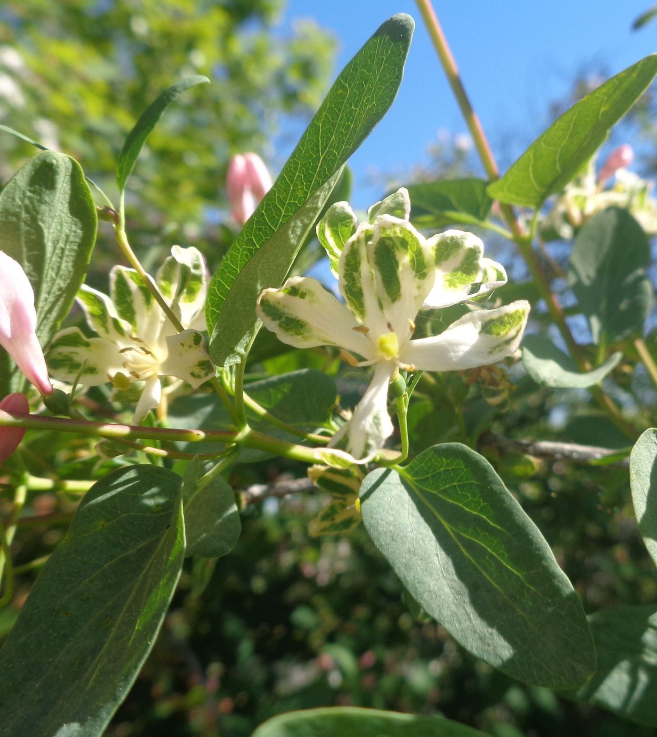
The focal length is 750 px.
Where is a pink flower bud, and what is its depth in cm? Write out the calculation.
Position in the image: (246, 185)
Edge pixels: (240, 225), (250, 153)
Size in pixels = √((250 − 240)² + (225 − 153)²) = 73 px
True size ≈ 1.0 cm
Depth = focal length × true size / size in pixels = 750 × 1.0 / 73 = 10.3 cm
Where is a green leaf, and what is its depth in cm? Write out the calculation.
Position in the image: (303, 188)
Edge pixels: (211, 353), (406, 17)
Size in pixels = √((406 − 211)² + (353 − 17)²) = 388 px
True size ≈ 3.3 cm
Depth = focal length × true size / size in pixels = 750 × 3.3 / 388 = 6.4 cm
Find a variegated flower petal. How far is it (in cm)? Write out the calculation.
Position in the image: (470, 340)
Edge pixels: (406, 363), (526, 319)
Size in pixels = √((526 − 406)² + (363 − 319)²) = 128 px
True size ≈ 1.1 cm
Depth = focal length × true size / size in pixels = 750 × 1.1 / 128 = 6.4 cm
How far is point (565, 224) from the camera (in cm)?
13.2
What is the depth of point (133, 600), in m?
0.07
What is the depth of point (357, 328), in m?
0.07
